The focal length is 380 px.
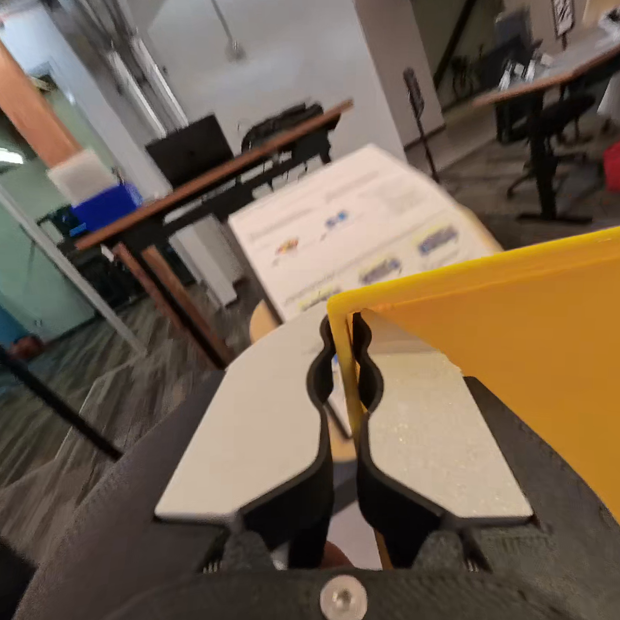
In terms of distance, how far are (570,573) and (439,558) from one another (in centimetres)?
1.9

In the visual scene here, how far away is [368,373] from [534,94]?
2688mm

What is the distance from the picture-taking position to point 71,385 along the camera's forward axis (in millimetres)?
4437

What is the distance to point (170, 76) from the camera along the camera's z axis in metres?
4.05

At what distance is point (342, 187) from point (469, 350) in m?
0.50

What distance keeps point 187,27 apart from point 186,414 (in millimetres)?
4881

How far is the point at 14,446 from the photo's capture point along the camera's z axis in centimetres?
361.2

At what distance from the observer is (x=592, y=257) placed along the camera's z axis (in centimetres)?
12.4

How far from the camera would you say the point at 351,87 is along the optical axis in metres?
4.48

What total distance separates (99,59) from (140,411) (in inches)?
127.56

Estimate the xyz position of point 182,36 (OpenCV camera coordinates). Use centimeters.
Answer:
(-117.4, -259.7, 400.5)

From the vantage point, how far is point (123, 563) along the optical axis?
57 millimetres

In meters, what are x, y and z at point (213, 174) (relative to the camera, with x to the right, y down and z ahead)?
(-0.351, -0.506, 1.534)

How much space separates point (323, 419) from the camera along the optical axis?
0.08 metres

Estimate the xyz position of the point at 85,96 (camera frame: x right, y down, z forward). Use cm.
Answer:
(-177.8, -171.0, 342.9)

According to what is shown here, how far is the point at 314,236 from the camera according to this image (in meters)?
0.56

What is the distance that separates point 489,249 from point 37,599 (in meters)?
0.53

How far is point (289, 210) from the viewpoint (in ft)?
2.03
